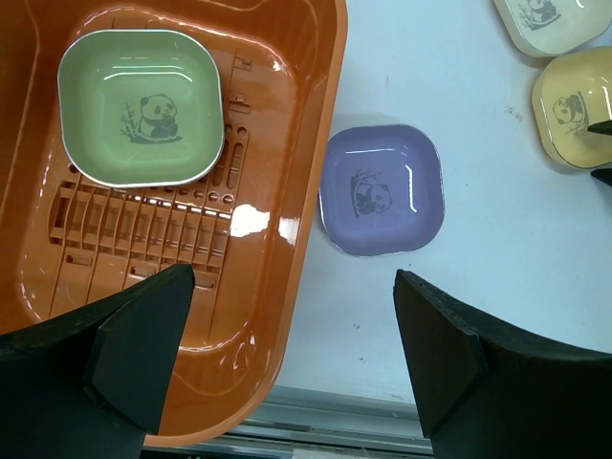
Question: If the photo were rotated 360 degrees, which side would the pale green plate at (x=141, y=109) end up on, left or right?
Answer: left

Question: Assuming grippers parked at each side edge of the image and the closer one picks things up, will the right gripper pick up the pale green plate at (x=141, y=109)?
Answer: no

